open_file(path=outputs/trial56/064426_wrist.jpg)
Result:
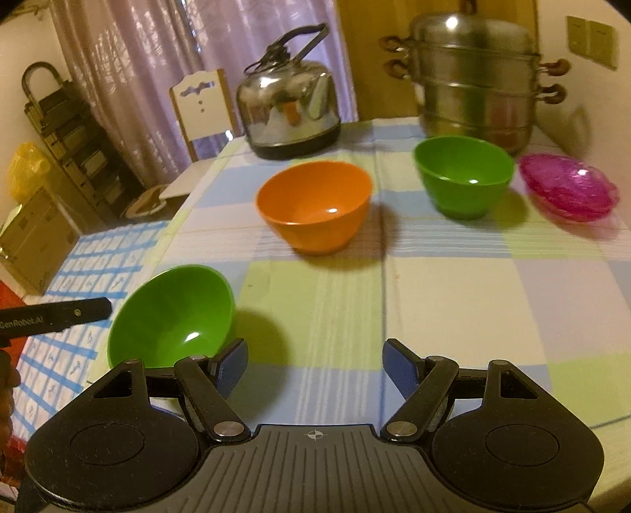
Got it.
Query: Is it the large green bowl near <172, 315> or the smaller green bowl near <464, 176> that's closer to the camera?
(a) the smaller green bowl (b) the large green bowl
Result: (b)
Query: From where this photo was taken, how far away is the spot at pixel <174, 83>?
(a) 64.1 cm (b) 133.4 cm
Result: (b)
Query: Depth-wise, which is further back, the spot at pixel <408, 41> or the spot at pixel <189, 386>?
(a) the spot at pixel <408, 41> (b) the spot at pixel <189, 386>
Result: (a)
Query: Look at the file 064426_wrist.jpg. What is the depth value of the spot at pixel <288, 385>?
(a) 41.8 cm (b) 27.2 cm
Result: (b)
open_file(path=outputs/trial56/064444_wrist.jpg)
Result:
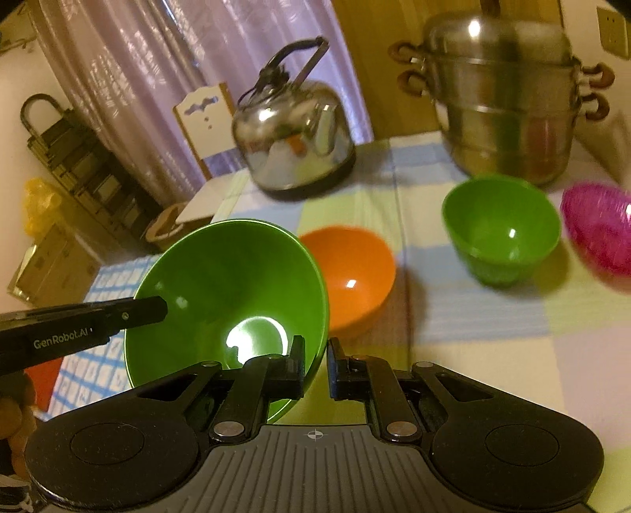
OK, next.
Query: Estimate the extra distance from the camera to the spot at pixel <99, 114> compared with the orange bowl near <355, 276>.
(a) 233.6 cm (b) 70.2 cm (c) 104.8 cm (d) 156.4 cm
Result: (c)
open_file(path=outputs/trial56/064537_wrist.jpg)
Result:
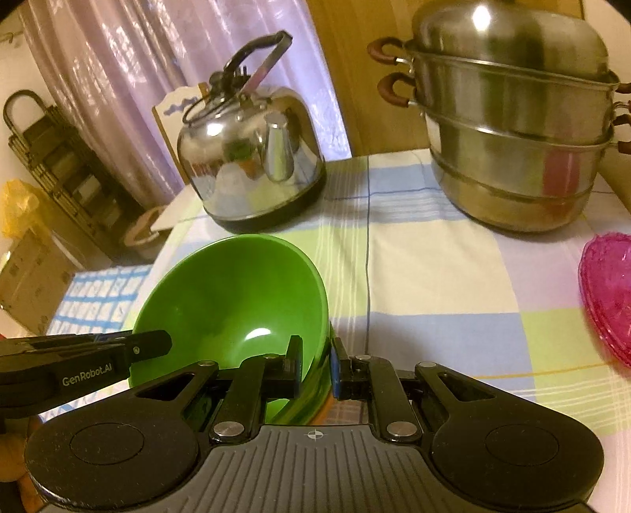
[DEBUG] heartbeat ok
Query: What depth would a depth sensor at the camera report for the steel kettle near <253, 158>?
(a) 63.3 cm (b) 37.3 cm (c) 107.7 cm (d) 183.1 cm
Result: (b)
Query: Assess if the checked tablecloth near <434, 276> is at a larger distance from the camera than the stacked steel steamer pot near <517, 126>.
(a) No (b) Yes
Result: (b)
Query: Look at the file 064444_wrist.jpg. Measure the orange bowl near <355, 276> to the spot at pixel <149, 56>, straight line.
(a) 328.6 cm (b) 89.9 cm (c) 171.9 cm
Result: (c)
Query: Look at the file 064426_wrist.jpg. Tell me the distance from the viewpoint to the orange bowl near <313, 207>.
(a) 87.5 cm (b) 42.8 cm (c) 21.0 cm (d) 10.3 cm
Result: (b)
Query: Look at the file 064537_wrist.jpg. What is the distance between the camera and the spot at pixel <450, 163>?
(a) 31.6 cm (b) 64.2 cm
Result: (a)
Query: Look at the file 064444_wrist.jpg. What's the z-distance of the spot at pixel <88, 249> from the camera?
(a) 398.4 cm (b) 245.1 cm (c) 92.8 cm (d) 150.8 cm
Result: (d)
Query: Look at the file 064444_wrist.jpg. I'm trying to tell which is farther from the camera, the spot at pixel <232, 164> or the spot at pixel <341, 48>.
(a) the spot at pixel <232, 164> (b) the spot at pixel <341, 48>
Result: (a)
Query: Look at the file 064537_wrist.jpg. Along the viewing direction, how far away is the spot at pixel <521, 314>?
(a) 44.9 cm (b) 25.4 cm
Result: (b)
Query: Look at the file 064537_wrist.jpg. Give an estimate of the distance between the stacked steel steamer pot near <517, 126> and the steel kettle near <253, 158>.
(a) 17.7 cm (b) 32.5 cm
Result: (b)
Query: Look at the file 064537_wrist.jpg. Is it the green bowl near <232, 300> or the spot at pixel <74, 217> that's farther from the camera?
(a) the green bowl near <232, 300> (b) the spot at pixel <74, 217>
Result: (b)
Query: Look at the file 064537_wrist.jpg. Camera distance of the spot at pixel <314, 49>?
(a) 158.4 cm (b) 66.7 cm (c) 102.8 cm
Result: (c)
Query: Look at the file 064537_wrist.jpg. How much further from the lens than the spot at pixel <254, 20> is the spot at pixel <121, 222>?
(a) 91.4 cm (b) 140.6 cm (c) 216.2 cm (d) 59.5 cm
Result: (a)
